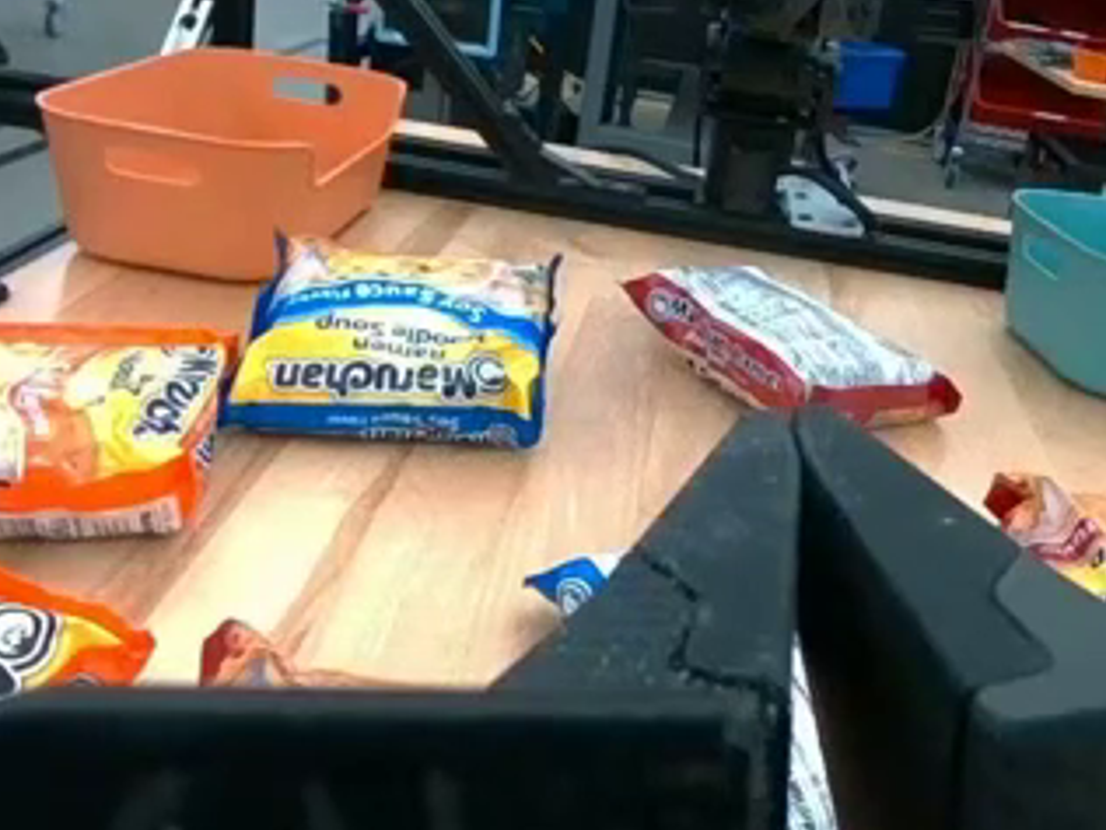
How wide does the hand have to open to take the blue-and-yellow packet @ (397, 355)?

Approximately 4.6 inches

How far are the blue-and-yellow packet @ (397, 355) and the orange bin @ (218, 148) from each other?

Approximately 6.5 inches

Which object lies further away from the lens, the orange bin @ (218, 148) or the blue-and-yellow packet @ (397, 355)?

The orange bin

